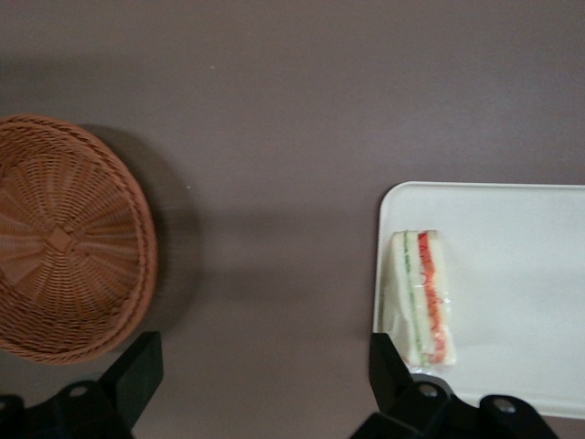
Out of point (327, 413) and point (527, 191), the one further from the camera is point (327, 413).
From where the picture was taken, point (568, 101) is about 0.364 meters away.
The camera is separated from point (152, 364) by 0.139 meters.
